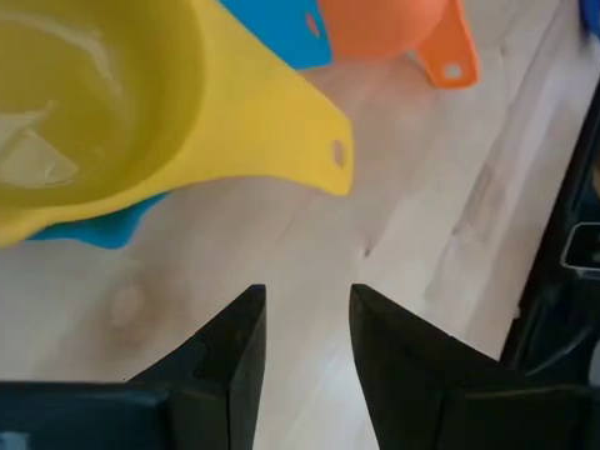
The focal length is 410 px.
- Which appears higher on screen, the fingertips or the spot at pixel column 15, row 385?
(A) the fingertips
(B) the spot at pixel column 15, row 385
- A
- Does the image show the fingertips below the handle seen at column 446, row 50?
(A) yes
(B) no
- A
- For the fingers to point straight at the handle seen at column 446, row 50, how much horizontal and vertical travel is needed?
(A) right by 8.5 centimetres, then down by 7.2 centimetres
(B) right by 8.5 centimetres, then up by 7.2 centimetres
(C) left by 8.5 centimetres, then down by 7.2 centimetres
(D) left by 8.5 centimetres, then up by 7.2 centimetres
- B
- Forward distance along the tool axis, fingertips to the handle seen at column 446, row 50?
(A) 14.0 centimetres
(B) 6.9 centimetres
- A
